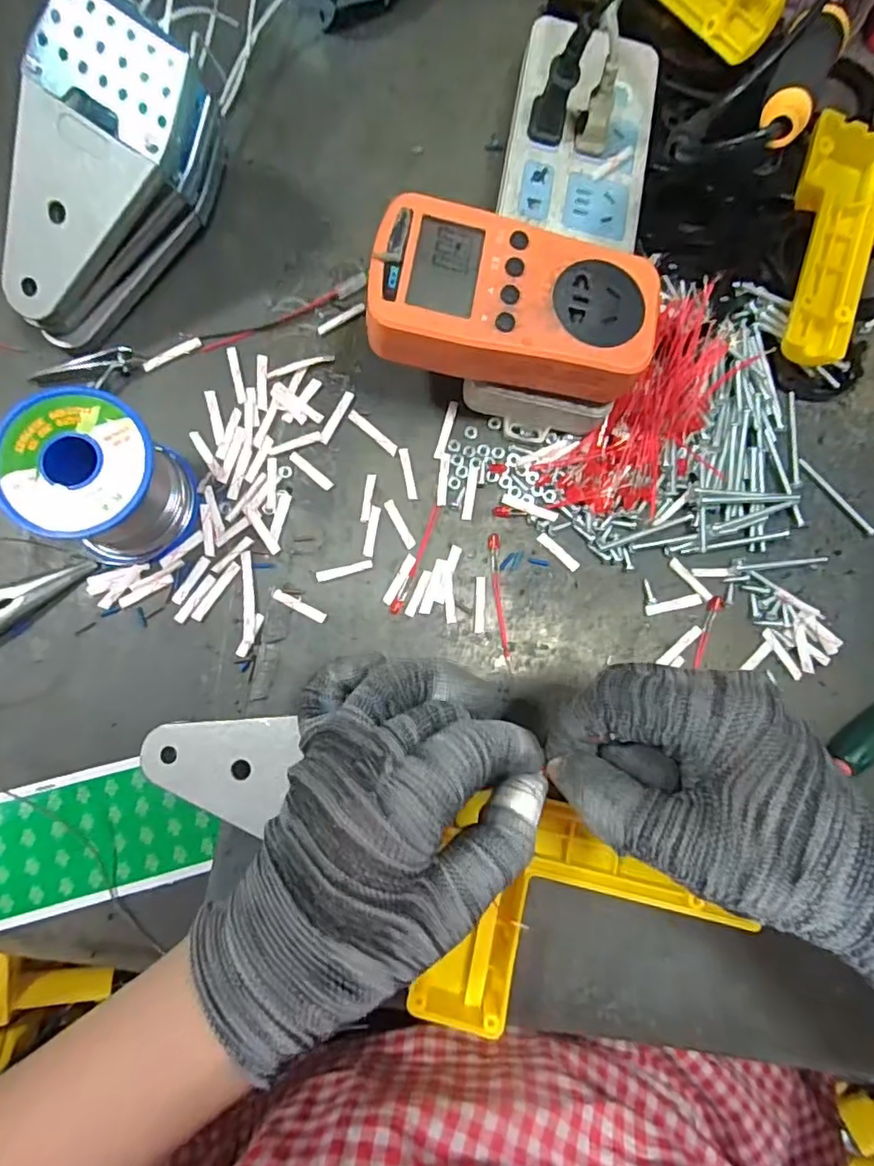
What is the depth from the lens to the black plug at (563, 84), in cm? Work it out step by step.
Edge pixels: (596, 5), (550, 146)
Physical span across the line of sight ≈ 7.4 cm
Span in pixels = √((596 − 550)² + (146 − 5)²) = 148 px
Focal length ≈ 590 px
Distance from the camera = focal length × physical span / span in pixels = 590 × 7.4 / 148 = 29.5 cm
